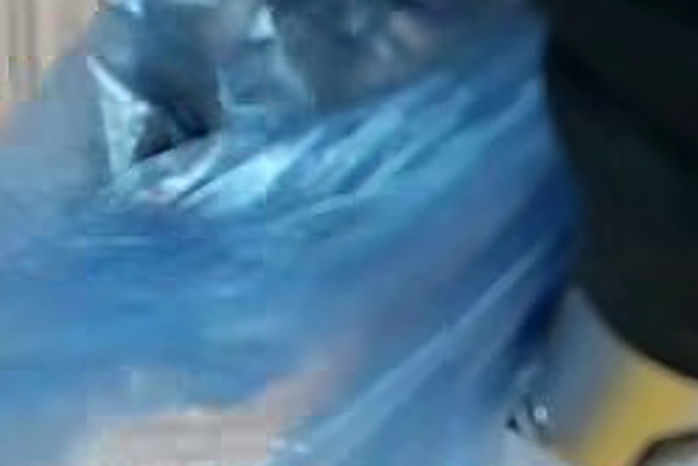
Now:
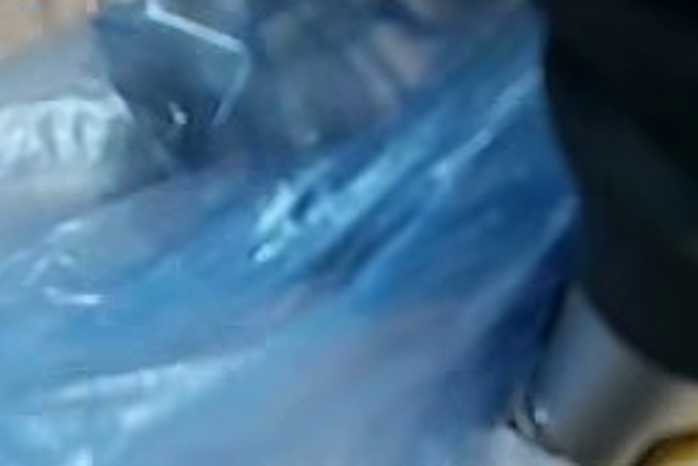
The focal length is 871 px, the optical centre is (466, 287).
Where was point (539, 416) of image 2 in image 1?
on the gripper
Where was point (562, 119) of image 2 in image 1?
on the gripper
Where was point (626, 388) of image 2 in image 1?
on the gripper
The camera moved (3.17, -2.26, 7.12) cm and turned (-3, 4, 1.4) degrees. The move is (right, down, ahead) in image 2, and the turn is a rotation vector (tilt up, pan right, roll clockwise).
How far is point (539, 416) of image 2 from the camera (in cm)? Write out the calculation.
Same point in image 1: it moves with the camera, so can't triangulate
Depth by eye ~ 11.6 cm
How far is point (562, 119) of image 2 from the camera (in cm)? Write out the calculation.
Same point in image 1: it moves with the camera, so can't triangulate
Depth by eye ~ 7.5 cm
